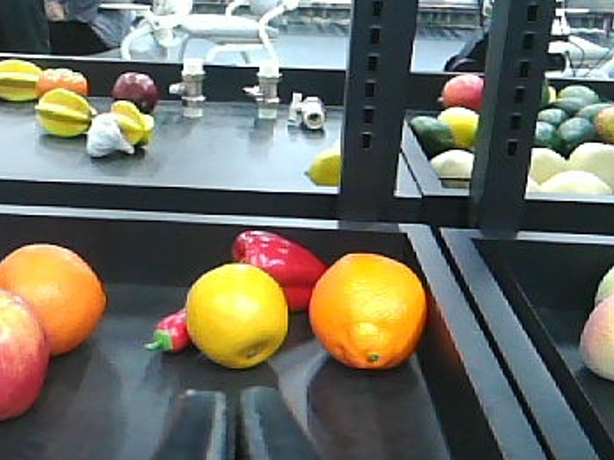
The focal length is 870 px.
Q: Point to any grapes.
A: Can't see any grapes
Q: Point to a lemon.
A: <239, 314>
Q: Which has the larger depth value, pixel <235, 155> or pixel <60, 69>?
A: pixel <60, 69>
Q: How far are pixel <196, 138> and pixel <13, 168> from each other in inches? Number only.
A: 12.1
